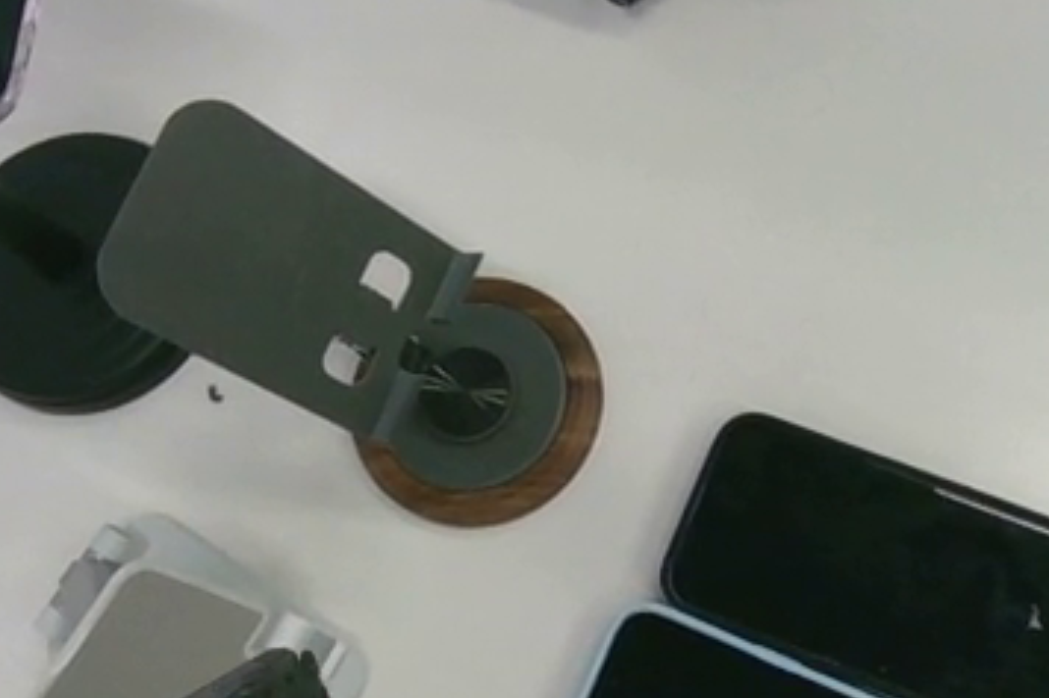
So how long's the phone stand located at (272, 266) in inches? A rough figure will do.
7
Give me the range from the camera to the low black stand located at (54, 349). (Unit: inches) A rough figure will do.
19
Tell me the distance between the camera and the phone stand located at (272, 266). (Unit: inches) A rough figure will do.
15
